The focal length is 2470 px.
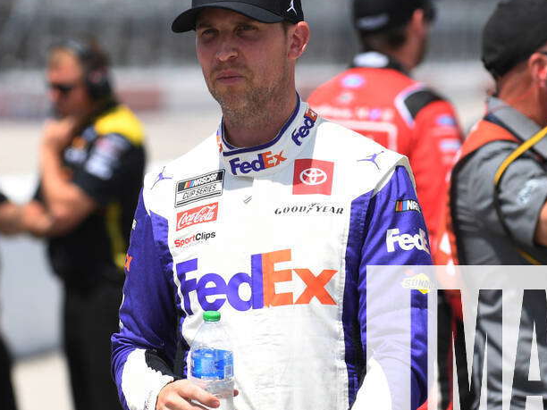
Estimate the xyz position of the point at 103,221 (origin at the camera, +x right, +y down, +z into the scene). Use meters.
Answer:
(-0.71, 0.07, 10.28)

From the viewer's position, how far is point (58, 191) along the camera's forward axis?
10190 millimetres

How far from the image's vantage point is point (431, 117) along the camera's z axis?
7925mm

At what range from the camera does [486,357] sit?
6155 mm

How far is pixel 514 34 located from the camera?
20.7ft

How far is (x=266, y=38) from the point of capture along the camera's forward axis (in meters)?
4.82

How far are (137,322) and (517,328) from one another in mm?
1270

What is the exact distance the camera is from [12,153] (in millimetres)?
40958

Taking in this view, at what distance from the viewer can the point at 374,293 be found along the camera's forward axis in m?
4.73

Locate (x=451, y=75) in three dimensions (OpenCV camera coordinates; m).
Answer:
(4.28, -3.11, 59.35)

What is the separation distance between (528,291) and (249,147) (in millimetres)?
1292

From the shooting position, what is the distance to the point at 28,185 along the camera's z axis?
18334 mm

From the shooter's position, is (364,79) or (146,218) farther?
(364,79)

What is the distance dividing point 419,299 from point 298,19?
632mm

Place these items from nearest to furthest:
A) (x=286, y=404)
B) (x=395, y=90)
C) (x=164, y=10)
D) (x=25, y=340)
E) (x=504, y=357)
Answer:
(x=286, y=404)
(x=504, y=357)
(x=395, y=90)
(x=25, y=340)
(x=164, y=10)

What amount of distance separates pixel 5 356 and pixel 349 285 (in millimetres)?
6684

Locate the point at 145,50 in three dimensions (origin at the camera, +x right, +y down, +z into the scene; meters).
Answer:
(-2.75, -3.31, 53.02)

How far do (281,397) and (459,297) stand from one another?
1.63m

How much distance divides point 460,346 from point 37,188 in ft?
17.9

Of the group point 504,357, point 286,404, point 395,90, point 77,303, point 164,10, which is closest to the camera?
point 286,404

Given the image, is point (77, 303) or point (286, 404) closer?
point (286, 404)

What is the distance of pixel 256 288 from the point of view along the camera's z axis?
4.81 meters

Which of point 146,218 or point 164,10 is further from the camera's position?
point 164,10
